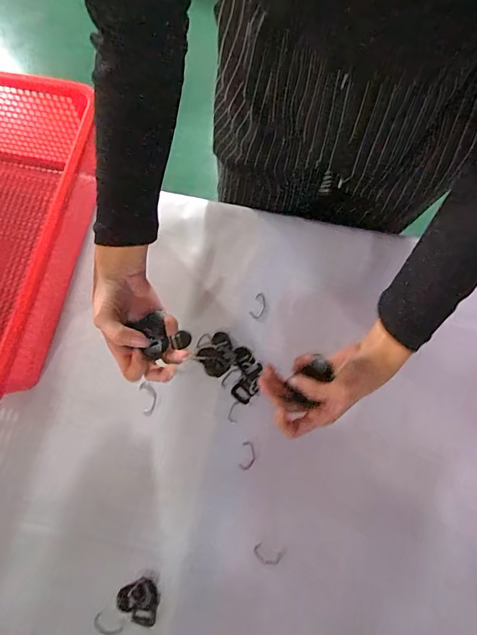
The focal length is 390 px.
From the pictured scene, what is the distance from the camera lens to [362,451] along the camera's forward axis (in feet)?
1.552

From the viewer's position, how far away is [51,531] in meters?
0.443

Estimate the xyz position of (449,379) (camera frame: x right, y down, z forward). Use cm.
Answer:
(26.6, 7.9, 48.6)

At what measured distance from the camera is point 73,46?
169.0 cm

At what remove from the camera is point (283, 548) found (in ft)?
1.447

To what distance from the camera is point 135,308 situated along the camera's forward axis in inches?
16.34

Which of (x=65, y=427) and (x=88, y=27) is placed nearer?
(x=65, y=427)

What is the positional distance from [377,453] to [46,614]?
417 mm

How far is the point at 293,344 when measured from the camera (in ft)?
1.637

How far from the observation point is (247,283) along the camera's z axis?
51.7 centimetres

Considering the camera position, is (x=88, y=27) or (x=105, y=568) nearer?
(x=105, y=568)

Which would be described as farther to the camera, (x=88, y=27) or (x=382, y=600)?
(x=88, y=27)

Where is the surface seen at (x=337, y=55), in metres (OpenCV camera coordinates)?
(0.105, -0.277, 0.408)

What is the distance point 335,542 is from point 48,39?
6.908 ft

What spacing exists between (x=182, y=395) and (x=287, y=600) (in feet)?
0.835

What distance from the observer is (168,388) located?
47.8 centimetres

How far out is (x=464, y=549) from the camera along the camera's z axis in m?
0.439

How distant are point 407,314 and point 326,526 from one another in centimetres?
26.6

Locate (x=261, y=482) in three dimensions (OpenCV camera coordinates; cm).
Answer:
(2.7, 19.5, 45.5)

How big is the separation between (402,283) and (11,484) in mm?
489

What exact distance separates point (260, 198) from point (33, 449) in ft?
1.414
